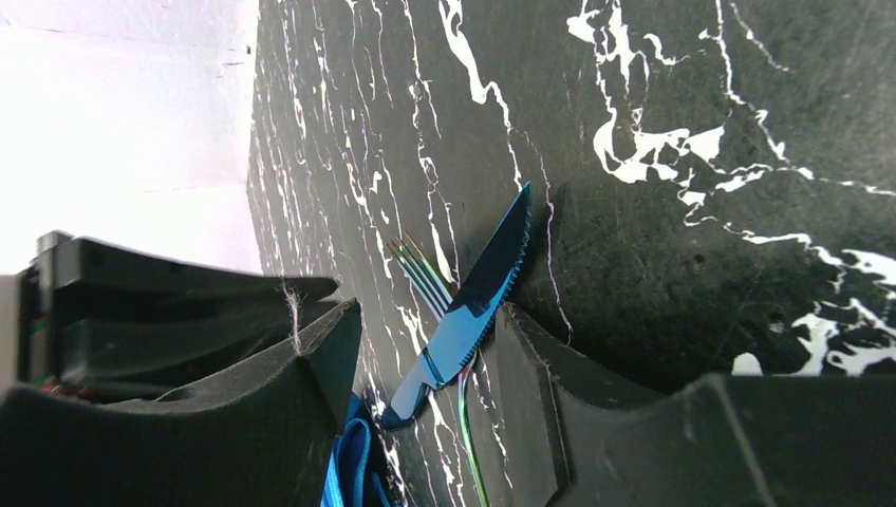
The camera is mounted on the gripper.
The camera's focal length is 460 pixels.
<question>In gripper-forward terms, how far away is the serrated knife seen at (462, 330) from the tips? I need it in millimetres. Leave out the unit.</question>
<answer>8</answer>
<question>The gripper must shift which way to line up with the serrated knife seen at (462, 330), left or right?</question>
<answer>right</answer>
